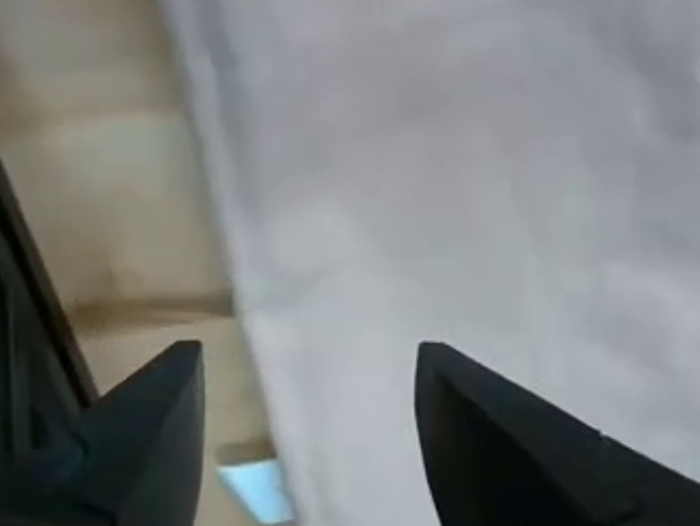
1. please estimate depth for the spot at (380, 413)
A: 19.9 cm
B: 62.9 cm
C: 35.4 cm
A
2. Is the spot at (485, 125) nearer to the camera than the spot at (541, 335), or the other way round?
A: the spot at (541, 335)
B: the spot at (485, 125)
B
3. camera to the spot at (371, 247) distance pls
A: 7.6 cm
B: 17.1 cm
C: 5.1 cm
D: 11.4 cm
B
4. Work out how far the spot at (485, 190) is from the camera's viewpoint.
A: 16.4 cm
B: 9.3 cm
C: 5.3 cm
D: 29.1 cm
A
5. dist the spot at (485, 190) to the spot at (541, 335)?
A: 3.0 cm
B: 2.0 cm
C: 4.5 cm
C
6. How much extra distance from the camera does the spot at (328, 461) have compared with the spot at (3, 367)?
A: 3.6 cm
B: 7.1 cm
B
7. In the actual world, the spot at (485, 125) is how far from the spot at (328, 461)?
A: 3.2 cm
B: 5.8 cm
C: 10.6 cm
C
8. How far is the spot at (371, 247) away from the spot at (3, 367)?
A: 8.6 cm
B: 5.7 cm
A
